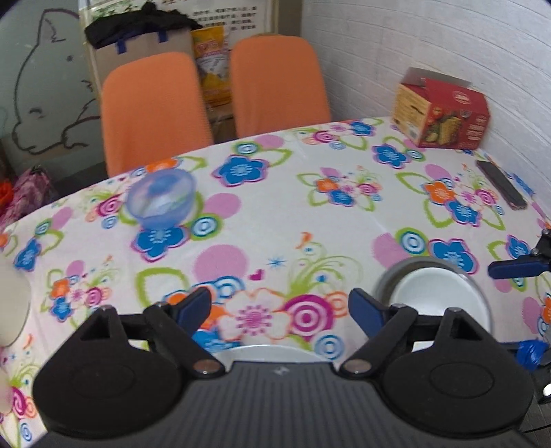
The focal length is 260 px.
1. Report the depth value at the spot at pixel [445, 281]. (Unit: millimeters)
~224 millimeters
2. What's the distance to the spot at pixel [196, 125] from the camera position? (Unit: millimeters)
~742 millimeters
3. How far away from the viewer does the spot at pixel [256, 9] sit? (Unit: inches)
~36.2 inches
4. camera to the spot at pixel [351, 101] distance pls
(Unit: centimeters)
~97.4 centimeters
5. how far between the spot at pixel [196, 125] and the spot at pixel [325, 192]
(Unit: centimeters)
~57.4 centimeters
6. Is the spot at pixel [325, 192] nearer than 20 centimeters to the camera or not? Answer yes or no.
no
